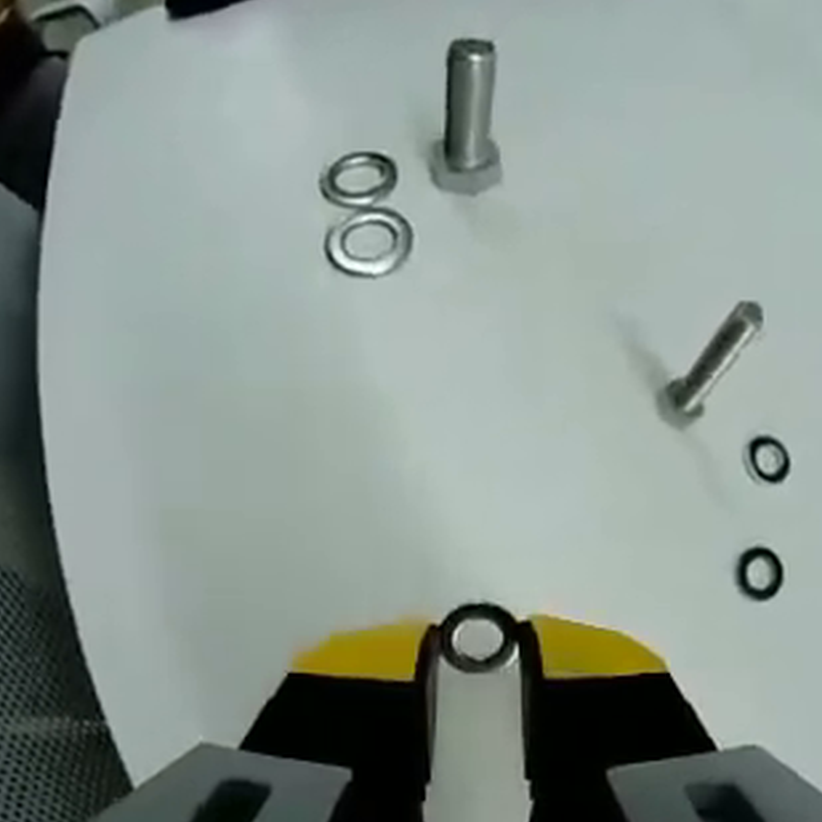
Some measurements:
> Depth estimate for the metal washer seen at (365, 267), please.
Its depth is about 22 cm.
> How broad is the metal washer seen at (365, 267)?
I'd estimate 4 cm.
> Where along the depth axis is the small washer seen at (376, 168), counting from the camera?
Estimated at 25 cm.
